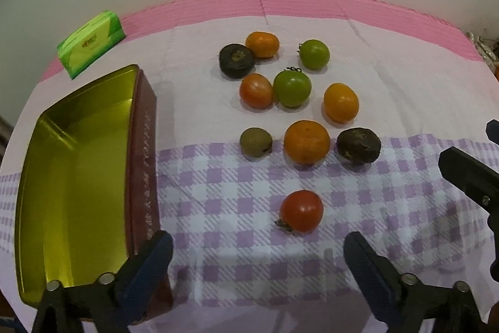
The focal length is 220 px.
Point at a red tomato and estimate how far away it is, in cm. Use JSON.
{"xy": [301, 211], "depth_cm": 14.2}
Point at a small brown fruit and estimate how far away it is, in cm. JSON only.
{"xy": [256, 143], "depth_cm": 17.3}
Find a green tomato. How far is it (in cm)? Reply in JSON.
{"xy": [292, 88], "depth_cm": 18.7}
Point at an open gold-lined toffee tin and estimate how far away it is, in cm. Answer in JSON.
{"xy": [72, 178], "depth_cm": 18.2}
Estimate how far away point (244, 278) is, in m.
0.146
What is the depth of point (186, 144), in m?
0.195
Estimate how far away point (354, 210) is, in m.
0.165
